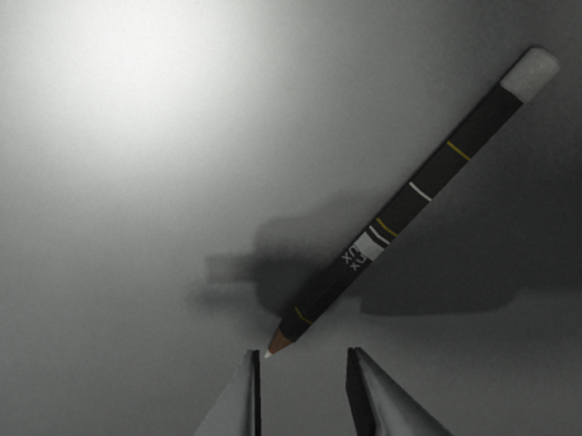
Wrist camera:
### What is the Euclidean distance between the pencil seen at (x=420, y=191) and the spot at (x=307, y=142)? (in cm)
About 3.7 cm.

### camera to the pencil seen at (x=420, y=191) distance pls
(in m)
About 0.149 m.

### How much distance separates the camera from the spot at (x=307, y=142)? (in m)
About 0.149 m.

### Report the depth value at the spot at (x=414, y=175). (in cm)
About 15.6 cm.

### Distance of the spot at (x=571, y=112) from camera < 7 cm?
No.

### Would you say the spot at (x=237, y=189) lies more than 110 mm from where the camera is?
Yes.

